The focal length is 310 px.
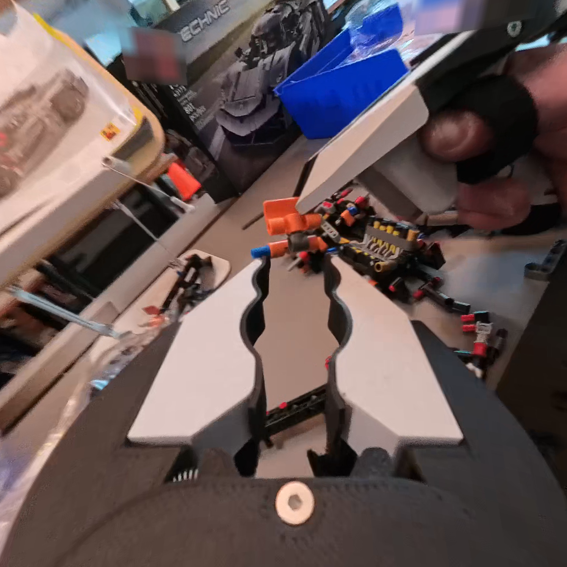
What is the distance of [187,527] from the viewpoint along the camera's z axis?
0.152 feet

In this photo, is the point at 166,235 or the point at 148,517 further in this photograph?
the point at 166,235

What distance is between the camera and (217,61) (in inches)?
20.39

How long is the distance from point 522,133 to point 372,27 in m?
0.568

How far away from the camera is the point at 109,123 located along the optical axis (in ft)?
1.096

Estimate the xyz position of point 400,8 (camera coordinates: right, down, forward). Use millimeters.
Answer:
(186, -432, 483)

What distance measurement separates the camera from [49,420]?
41.5 cm

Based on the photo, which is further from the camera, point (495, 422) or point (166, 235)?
point (166, 235)

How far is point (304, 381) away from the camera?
9.30 inches

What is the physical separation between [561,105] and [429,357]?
0.128 meters

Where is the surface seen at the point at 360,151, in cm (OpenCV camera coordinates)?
(3.2, -5.4, 12.5)

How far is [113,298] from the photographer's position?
0.594m

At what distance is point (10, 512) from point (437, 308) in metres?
0.364

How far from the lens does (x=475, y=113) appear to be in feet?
0.393

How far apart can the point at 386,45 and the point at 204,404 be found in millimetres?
651

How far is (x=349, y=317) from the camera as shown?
0.309ft

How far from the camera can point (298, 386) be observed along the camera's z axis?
23.6cm

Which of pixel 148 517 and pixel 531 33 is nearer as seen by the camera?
pixel 148 517

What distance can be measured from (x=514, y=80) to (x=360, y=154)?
64 millimetres

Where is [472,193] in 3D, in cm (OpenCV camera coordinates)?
(10.5, -5.0, 16.5)

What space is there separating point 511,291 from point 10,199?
440 millimetres

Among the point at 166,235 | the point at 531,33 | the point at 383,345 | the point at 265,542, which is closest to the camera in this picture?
the point at 265,542

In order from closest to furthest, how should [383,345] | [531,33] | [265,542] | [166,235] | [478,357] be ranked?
[265,542], [383,345], [531,33], [478,357], [166,235]
